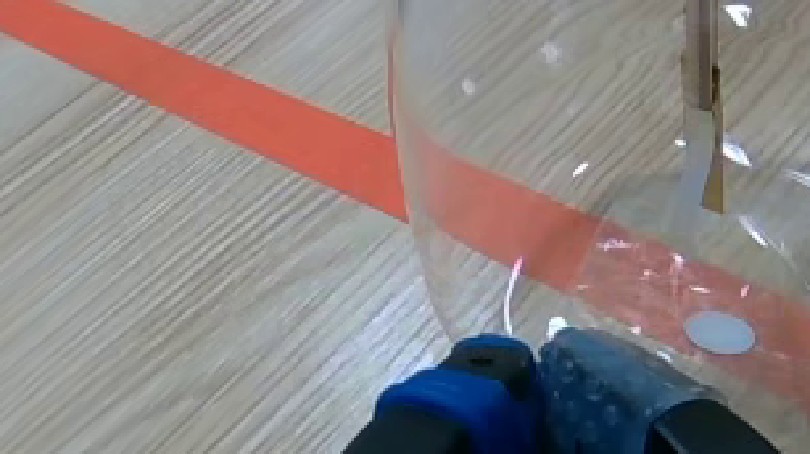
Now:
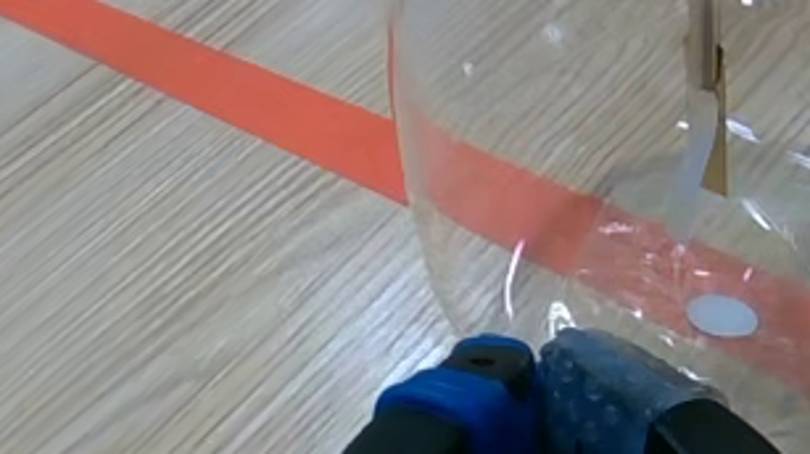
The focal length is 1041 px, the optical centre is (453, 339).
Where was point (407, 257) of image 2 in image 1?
[407, 273]
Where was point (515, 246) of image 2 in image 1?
[514, 263]
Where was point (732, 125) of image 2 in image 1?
[727, 144]
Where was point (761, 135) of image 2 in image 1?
[756, 154]
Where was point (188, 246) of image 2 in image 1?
[190, 262]
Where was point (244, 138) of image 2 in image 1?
[245, 155]
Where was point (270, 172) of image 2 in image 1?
[271, 189]
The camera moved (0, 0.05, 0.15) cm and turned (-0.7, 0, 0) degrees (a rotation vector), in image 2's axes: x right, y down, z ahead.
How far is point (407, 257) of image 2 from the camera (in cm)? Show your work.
Same point in image 1: (407, 273)
Lens distortion: small
With the camera's turn undone = (407, 273) rotated by (0.7, 0, 0) degrees = (407, 260)
Shift in y = 260 − 257 = 3 px, too small to triangulate
Depth by eye ≈ 21.2 cm
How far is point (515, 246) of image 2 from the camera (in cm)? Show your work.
Same point in image 1: (514, 263)
Lens distortion: small
With the camera's turn undone = (514, 263) rotated by (0.7, 0, 0) degrees = (514, 250)
Shift in y = 250 − 246 = 4 px, too small to triangulate
Depth by eye ≈ 20.5 cm
